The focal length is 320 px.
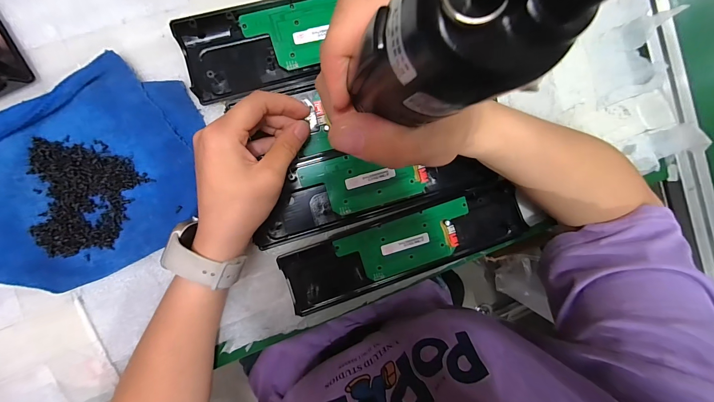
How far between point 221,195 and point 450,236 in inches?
8.36

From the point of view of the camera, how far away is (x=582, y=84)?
0.33 meters

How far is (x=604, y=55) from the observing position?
0.34 m

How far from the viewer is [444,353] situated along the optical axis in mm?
258

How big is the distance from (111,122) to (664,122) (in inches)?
21.95

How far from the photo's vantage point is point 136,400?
243 millimetres

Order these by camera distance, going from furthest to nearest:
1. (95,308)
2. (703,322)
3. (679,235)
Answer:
(95,308) → (679,235) → (703,322)

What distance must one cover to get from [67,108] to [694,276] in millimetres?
506

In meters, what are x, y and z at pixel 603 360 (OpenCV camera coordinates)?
(0.170, 0.110, 0.218)

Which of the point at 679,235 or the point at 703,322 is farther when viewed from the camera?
the point at 679,235

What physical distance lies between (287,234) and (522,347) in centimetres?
22.4

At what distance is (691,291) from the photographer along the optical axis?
0.22 metres

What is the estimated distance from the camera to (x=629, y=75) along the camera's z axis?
344 millimetres

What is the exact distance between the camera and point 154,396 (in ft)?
0.79

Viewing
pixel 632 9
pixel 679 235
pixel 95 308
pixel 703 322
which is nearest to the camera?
pixel 703 322

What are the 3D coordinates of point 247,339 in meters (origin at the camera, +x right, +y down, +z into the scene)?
(-0.108, 0.137, 0.313)

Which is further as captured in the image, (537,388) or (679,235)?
(679,235)

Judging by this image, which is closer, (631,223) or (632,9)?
(631,223)

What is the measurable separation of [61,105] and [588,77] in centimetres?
49.5

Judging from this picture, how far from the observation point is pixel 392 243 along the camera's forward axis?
0.31 metres

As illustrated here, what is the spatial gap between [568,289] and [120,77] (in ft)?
1.36

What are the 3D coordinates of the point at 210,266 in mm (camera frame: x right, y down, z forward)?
(-105, 47, 227)

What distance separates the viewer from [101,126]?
0.895 ft
